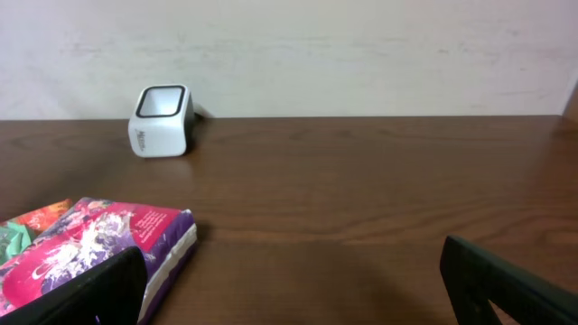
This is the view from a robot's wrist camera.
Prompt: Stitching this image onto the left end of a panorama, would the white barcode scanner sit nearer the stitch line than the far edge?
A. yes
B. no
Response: B.

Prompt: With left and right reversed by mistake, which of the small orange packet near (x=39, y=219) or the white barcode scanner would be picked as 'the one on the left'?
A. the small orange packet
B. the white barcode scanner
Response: B.

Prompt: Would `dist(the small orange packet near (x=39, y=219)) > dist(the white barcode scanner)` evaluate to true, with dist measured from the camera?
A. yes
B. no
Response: B.

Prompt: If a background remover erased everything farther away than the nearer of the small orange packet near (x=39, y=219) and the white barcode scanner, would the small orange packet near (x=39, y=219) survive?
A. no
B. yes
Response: B.

